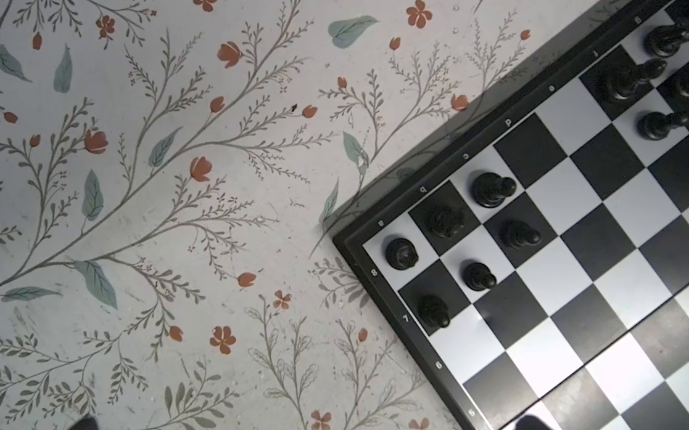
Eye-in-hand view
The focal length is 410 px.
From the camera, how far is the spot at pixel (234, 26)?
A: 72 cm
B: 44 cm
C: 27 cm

C

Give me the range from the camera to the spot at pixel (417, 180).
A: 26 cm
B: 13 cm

A

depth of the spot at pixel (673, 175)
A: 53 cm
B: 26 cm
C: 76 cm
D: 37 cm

B

